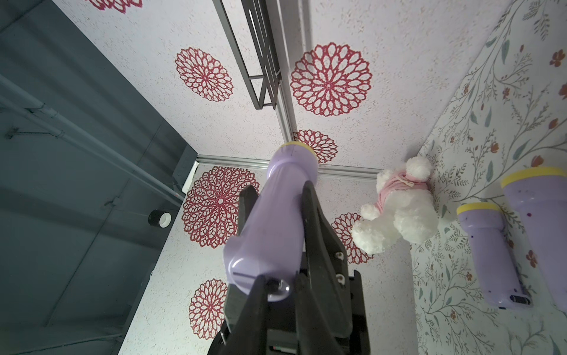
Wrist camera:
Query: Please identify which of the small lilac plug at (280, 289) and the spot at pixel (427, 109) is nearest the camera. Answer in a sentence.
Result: For the small lilac plug at (280, 289) versus the spot at pixel (427, 109), closer to the camera is the small lilac plug at (280, 289).
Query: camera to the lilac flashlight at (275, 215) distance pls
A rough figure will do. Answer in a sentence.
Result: From the lens, the lilac flashlight at (275, 215) is about 11 cm away.
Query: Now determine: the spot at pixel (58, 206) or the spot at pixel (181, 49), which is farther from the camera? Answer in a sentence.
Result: When the spot at pixel (58, 206) and the spot at pixel (181, 49) are compared by camera distance, the farther is the spot at pixel (58, 206).
